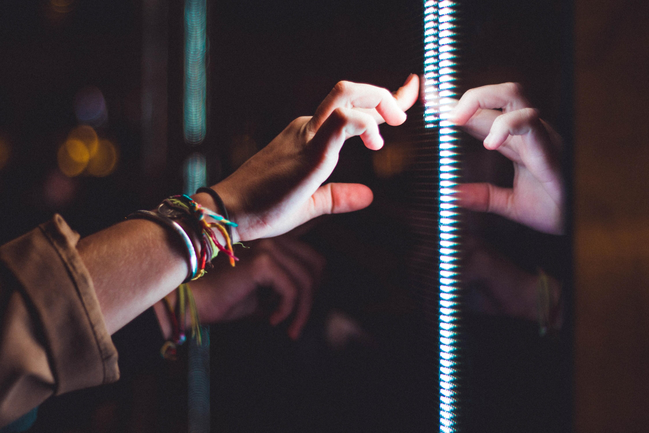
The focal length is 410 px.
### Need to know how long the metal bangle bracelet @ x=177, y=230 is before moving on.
The estimated length of the metal bangle bracelet @ x=177, y=230 is 60mm.

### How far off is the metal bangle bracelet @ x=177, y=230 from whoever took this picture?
From where the picture was taken, the metal bangle bracelet @ x=177, y=230 is about 308mm away.

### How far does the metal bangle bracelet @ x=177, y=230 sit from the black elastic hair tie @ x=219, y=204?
From the black elastic hair tie @ x=219, y=204 to the metal bangle bracelet @ x=177, y=230 it is 40mm.

